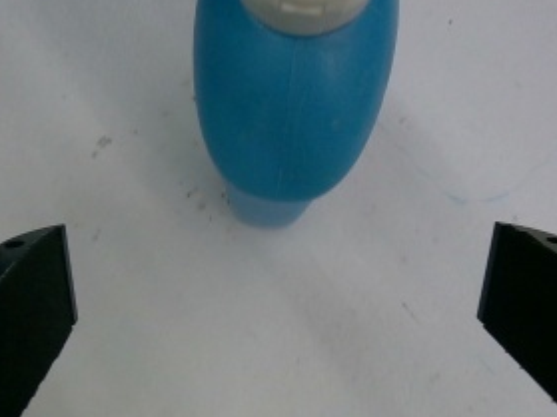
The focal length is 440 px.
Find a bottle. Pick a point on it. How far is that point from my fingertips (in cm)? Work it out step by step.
Where the fingertips would meet: at (263, 238), depth ~ 11.2 cm
Bottle: at (292, 94), depth ~ 10.1 cm
Ahead = object depth - fingertip depth = 10.1 - 11.2 = -1.1 cm
Right of the fingertips ~ 0.6 cm
Down from the fingertips ~ -3.4 cm
Straight-line distance = sqrt(ahead**2 + right**2 + down**2) = sqrt((-1.1)**2 + 0.6**2 + (-3.4)**2) = 3.6 cm
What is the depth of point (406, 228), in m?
0.26
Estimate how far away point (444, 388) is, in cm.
25.2
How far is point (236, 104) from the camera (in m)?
0.11
